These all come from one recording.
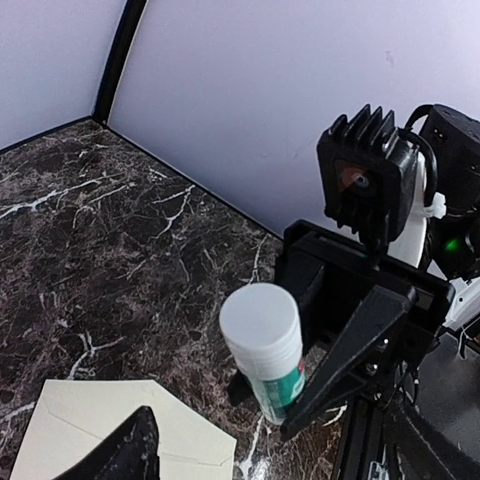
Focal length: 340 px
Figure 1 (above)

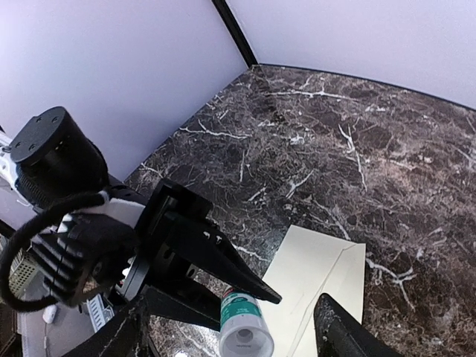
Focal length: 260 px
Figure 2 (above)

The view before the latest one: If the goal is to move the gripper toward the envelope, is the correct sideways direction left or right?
left
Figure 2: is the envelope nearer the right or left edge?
right
